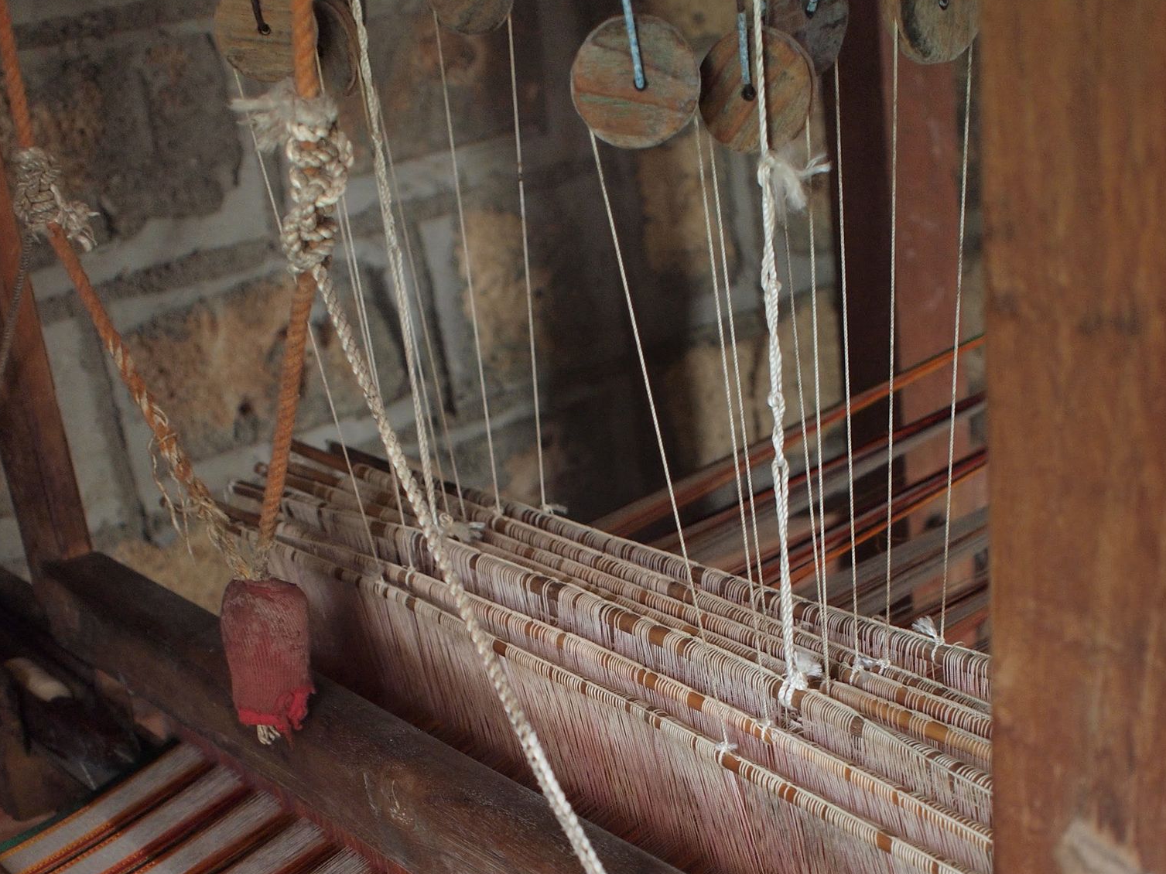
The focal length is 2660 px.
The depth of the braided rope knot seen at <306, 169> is 1.70m.
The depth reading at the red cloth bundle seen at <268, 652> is 1.90m.
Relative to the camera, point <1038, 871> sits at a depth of 1.37m.
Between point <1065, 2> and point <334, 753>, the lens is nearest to point <1065, 2>.
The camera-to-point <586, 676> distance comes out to 1.83m.
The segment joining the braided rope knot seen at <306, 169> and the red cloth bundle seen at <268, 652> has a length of 0.36m.
